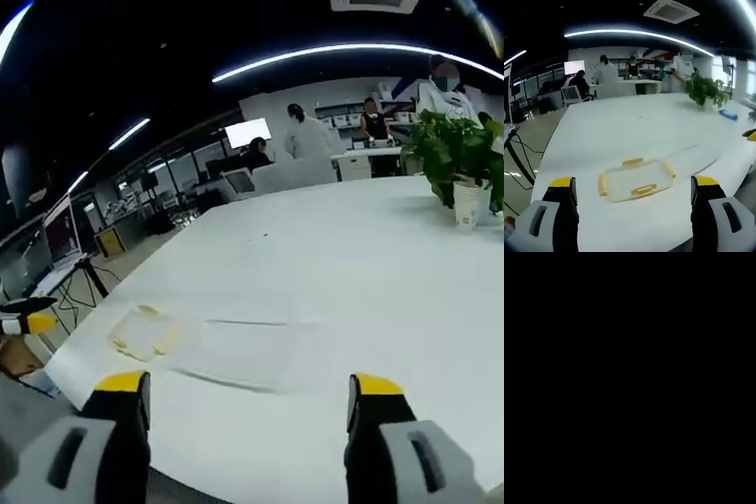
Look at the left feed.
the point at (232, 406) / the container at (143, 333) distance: 10.2 in.
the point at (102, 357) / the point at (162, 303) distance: 7.5 in.
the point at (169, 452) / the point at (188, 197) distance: 190.9 in.
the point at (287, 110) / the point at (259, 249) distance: 86.1 in.
